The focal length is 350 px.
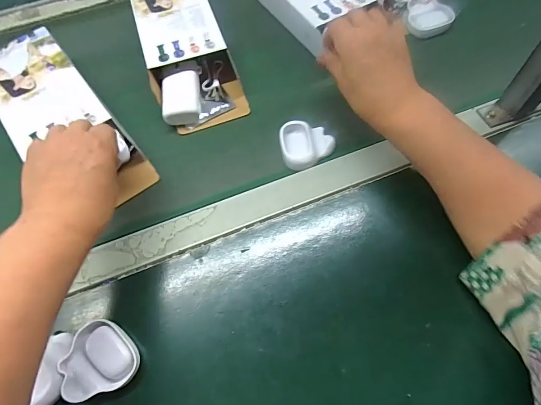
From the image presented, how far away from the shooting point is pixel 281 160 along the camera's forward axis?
1.312ft

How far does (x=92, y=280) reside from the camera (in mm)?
352

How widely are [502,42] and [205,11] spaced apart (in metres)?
0.451

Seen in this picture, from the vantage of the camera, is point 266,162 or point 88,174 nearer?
point 88,174

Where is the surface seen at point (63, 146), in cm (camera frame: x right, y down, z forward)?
(-16.6, -4.5, 28.6)

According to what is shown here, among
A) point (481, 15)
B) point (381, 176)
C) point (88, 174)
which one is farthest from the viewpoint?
point (481, 15)

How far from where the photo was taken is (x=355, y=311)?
0.328 metres

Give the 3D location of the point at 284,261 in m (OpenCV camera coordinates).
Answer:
(0.014, 0.059, 0.351)

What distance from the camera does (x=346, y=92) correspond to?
0.354 meters

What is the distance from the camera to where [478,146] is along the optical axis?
298 millimetres

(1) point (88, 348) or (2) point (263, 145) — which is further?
(2) point (263, 145)

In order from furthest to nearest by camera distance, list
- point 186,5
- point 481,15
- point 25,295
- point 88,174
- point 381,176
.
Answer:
point 481,15
point 186,5
point 381,176
point 88,174
point 25,295

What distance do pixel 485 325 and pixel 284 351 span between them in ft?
0.606

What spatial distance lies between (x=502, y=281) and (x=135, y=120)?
424mm

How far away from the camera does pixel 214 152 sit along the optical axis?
41.5 cm

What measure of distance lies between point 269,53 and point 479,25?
1.183 ft

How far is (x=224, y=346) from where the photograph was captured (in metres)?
0.321

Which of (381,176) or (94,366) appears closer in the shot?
(94,366)

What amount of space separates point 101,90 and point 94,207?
9.66 inches

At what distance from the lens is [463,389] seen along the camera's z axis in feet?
0.958

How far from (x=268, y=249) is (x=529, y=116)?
1.100 feet

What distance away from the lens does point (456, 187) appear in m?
0.313

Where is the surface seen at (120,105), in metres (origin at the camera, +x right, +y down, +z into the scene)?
(-0.189, -0.123, 0.448)
